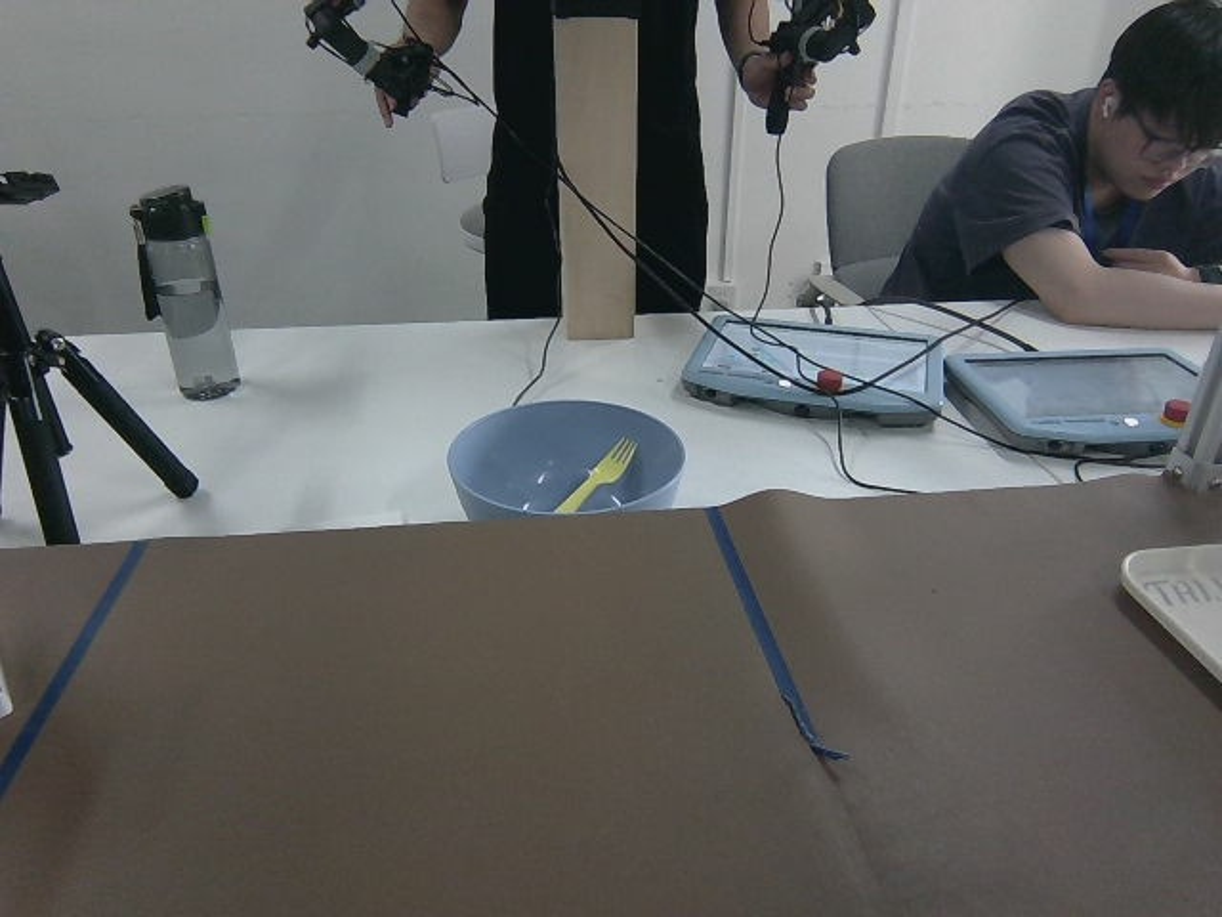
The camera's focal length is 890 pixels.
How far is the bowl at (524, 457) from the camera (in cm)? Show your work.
Real size ≈ 19.5 cm
Edges: (447, 465), (684, 450)
Apparent size = √((684 - 447)² + (465 - 450)²) = 237 px
Distance = focal length · real size / apparent size = 890 · 19.5 / 237 = 73.2 cm
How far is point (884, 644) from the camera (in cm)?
52.1
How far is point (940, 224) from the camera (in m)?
1.52
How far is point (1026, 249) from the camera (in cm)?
129.3
